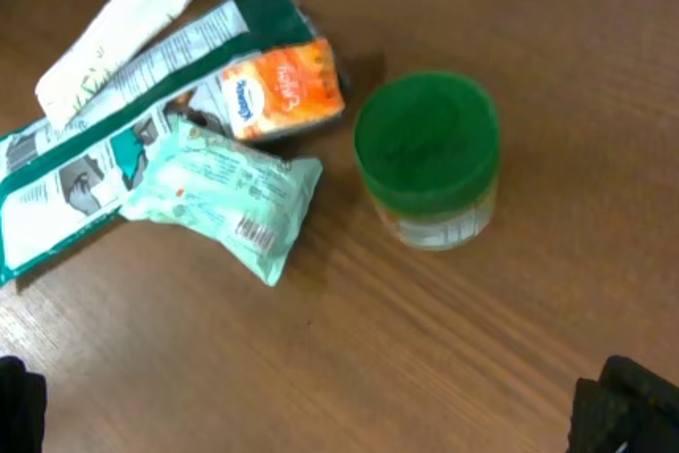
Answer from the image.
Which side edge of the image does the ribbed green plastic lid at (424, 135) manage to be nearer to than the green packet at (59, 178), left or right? right
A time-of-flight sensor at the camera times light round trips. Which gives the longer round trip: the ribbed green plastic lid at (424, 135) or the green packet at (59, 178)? the green packet
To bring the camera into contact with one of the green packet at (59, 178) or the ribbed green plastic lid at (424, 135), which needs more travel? the green packet
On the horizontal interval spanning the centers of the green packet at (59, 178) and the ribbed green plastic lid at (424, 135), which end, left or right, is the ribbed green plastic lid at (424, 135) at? right
